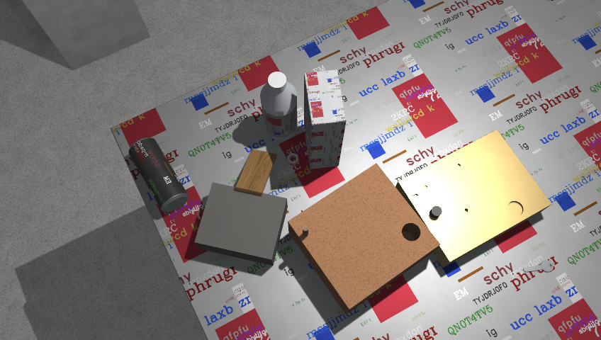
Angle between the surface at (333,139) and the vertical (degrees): 0
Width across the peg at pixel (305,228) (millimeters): 9
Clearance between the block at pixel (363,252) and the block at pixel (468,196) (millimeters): 5
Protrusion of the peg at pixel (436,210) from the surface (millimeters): 15
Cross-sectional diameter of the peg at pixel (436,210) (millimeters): 18
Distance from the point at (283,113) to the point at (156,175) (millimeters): 244
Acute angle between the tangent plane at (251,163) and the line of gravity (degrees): 61
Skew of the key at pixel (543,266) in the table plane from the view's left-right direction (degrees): 8
